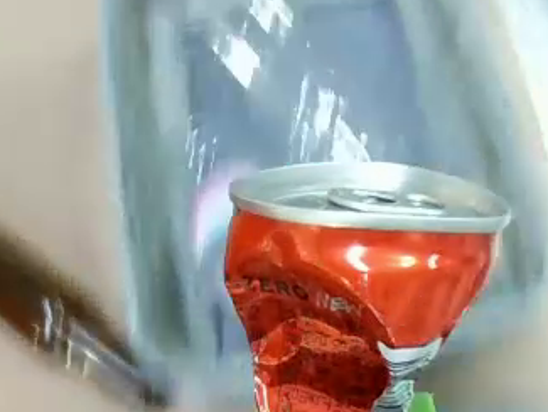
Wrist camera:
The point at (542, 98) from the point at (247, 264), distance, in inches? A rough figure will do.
Somewhere around 20 in.
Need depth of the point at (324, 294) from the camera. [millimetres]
Looks like 93 mm.
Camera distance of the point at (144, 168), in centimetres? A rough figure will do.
I'd say 35 cm.
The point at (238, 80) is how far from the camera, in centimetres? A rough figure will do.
Looks like 44 cm.
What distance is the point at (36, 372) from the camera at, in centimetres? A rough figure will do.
Around 42 cm.
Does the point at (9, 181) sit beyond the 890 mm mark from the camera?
no
